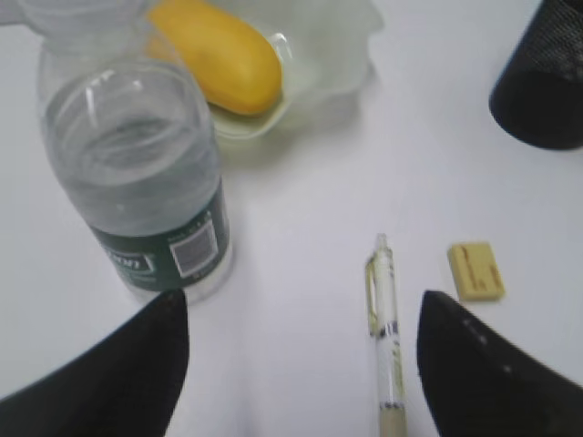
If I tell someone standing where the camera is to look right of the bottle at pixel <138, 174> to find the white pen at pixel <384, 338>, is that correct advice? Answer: yes
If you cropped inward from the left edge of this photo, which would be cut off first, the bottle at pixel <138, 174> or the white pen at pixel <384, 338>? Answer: the bottle
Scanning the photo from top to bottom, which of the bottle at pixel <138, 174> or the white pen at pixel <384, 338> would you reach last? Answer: the white pen
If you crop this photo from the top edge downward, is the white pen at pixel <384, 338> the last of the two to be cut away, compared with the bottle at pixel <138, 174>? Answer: yes
